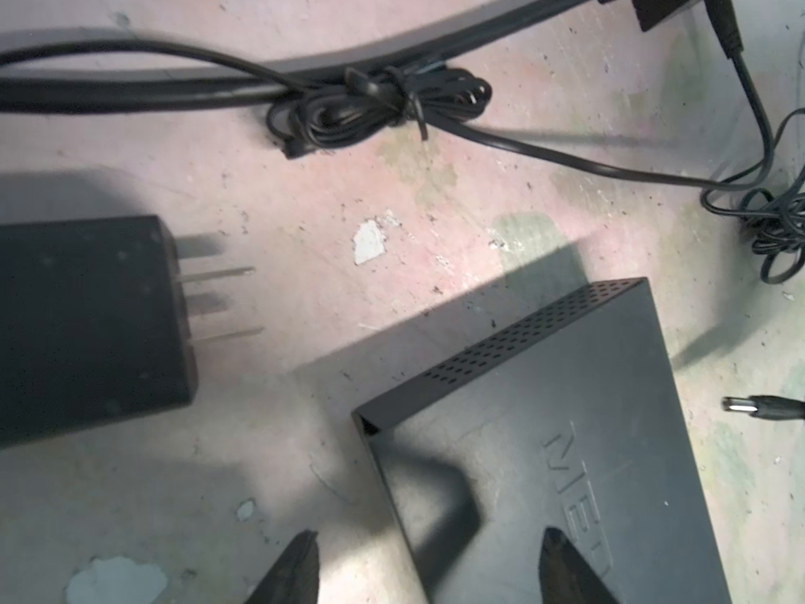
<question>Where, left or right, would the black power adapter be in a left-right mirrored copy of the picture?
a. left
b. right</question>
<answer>b.</answer>
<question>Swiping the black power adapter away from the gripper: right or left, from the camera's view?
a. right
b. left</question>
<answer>b.</answer>
